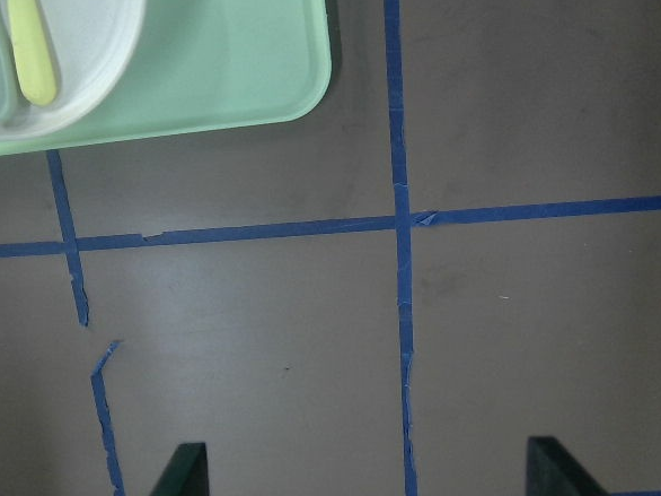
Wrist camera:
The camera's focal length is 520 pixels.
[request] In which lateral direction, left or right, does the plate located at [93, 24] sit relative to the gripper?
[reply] Confirmed: left.
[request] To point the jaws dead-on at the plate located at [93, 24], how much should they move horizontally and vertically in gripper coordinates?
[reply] Move the gripper 16.7 centimetres to the left and 19.5 centimetres up.
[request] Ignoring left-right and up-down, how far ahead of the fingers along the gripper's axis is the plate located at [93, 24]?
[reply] Approx. 20.4 centimetres.
